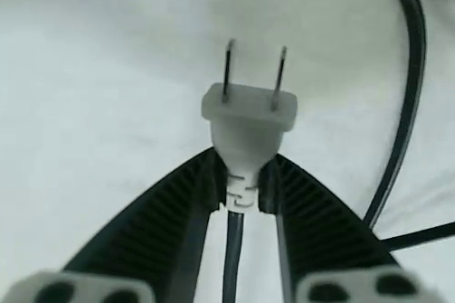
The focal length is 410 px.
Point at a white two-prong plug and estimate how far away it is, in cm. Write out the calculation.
Pixel: (250, 118)
Edge pixels: (202, 104), (280, 139)
Size in pixels = √((280 - 202)² + (139 - 104)²) = 85 px
Actual size ≈ 2.5 cm
Depth = focal length · actual size / size in pixels = 410 · 2.5 / 85 = 12.1 cm
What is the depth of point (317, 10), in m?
0.13
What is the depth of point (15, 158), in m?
0.15
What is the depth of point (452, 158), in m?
0.17
